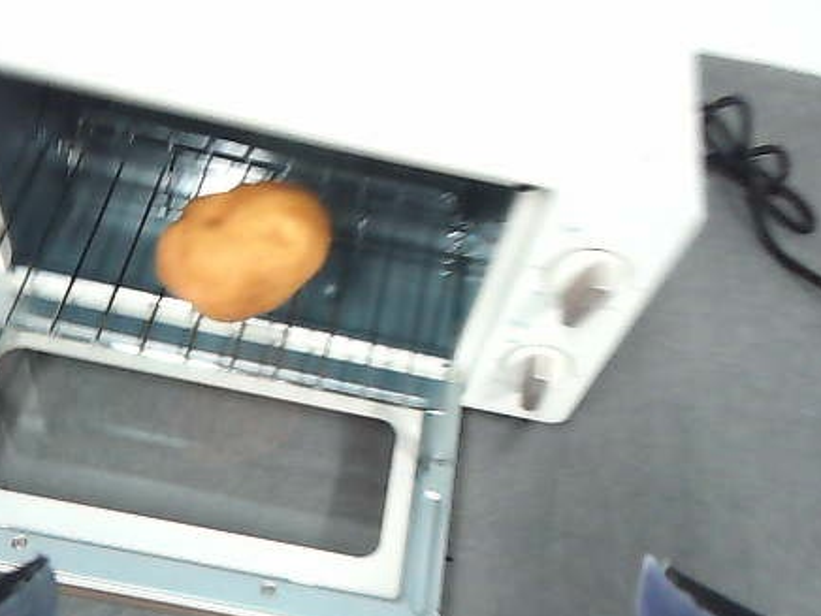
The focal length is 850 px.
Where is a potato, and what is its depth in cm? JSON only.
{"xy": [243, 249], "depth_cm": 40.5}
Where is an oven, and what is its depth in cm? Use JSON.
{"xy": [309, 61], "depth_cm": 36.7}
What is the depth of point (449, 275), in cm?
52.8
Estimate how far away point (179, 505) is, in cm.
47.2
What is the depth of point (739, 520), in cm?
52.2
